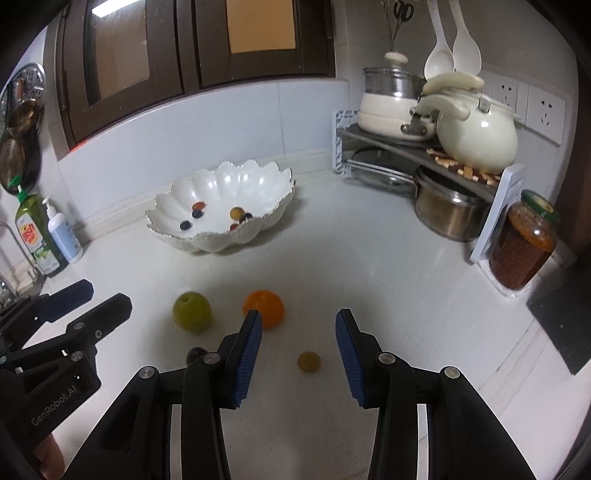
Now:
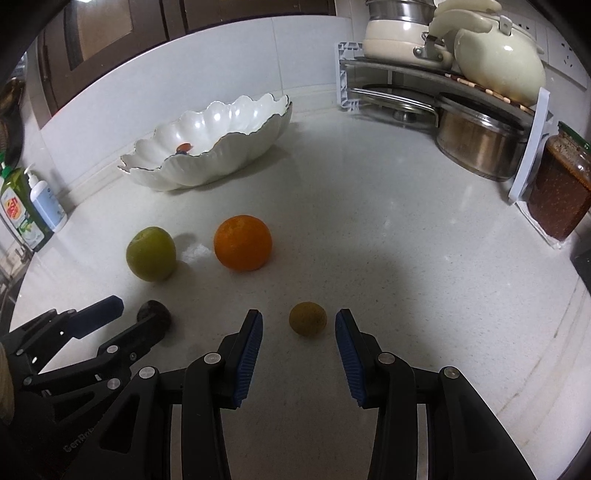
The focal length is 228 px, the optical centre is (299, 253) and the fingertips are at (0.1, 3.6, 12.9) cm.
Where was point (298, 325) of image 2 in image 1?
[302, 365]
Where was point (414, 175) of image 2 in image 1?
[396, 237]
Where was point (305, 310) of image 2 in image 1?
[307, 357]
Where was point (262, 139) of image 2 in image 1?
[272, 217]
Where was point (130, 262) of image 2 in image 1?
[177, 318]
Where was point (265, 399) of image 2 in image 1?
[273, 422]
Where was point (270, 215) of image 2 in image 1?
[280, 280]
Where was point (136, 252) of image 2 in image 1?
[183, 312]
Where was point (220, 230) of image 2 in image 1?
[248, 301]
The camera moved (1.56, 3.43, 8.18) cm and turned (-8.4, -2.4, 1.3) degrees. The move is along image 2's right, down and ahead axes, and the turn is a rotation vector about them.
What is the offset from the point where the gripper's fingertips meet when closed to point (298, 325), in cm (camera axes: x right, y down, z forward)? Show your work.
Match in image 1: (302, 365)
Lens distortion: too large to triangulate
Estimated depth ≈ 13.2 cm
Right of the camera = (x − centre x) × depth ÷ focal length = (298 − 299) × 13.2 ÷ 228 = -0.1 cm
Down from the camera = (y − centre y) × depth ÷ focal length = (325 − 253) × 13.2 ÷ 228 = 4.2 cm
From the fingertips = (right, down, depth) − fingertips = (-0.1, 4.2, 13.2) − (0.1, 3.6, 12.9) = (-0.2, 0.6, 0.3) cm
Is that point where the fingertips would close? yes
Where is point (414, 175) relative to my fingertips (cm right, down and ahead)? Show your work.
Match in image 1: (396, 237)
Lens distortion: too large to triangulate
Estimated depth ≈ 24.6 cm
Right of the camera ≈ 14.5 cm
Down from the camera ≈ -9.8 cm
From the fingertips = (right, down, depth) − fingertips = (14.5, -9.8, 24.6) − (0.1, 3.6, 12.9) = (14.4, -13.4, 11.7) cm
Is that point where the fingertips would close? no
